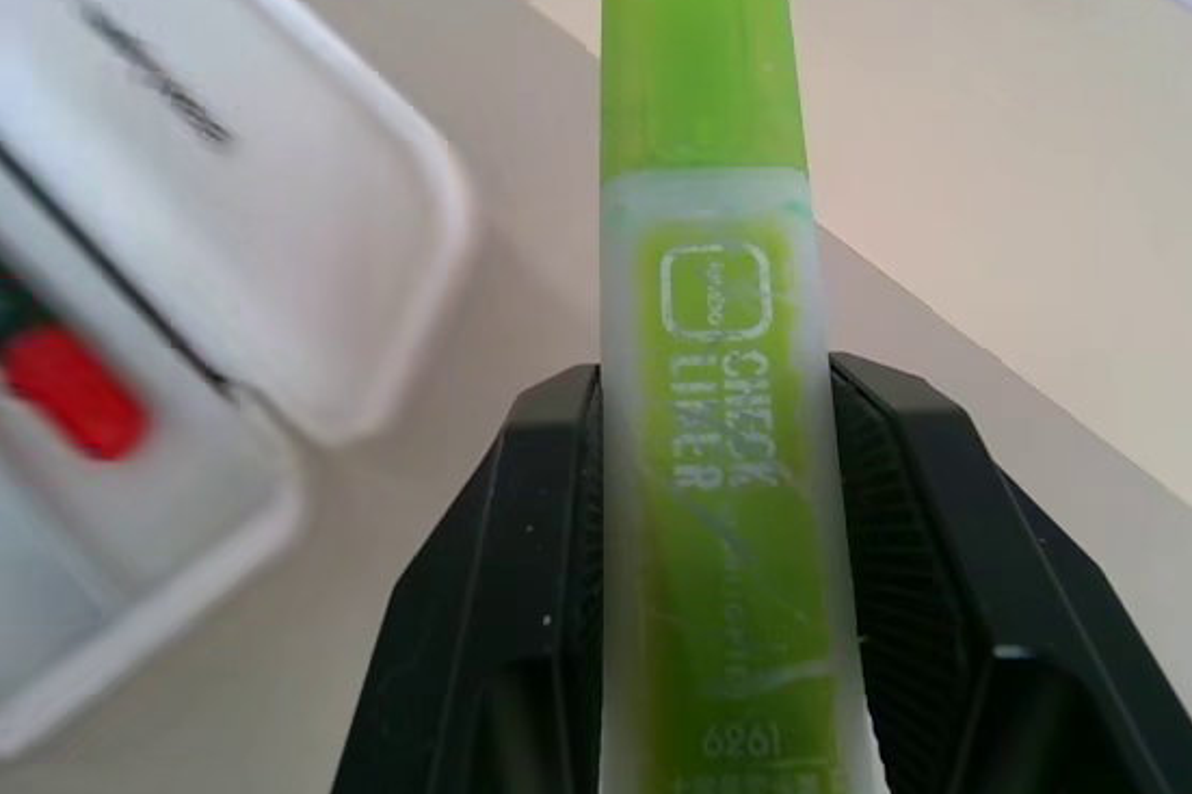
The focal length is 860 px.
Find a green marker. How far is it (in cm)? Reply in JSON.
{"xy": [708, 425], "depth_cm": 8.2}
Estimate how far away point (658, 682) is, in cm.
7.5
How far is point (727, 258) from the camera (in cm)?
9.0
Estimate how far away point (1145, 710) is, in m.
0.06
